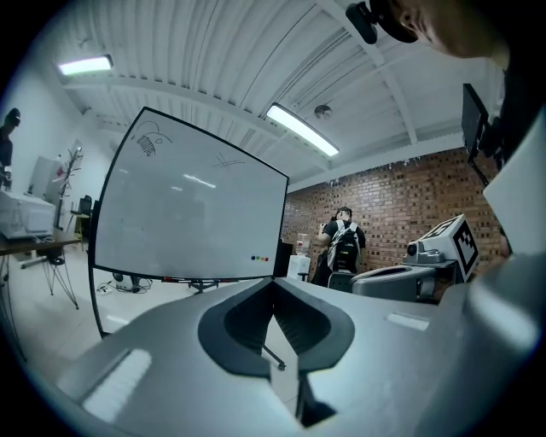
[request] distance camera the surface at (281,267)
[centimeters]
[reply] About 266.8 cm.
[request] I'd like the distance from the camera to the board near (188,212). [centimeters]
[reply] About 63.3 cm.
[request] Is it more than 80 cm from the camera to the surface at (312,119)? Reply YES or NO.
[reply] YES.
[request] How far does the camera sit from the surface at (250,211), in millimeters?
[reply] About 900 mm.
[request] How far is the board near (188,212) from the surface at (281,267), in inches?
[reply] About 95.1 in.
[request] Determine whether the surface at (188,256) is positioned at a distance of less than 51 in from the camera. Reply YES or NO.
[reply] YES.
